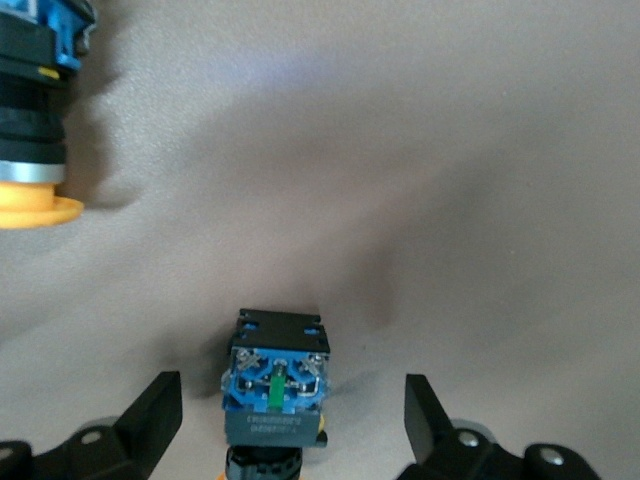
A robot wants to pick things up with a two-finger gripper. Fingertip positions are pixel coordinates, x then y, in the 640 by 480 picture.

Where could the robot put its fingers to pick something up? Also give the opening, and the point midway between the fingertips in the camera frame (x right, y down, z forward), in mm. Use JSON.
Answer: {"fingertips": [[195, 375], [348, 371]], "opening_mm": 59, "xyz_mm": [-19, 51, 148]}

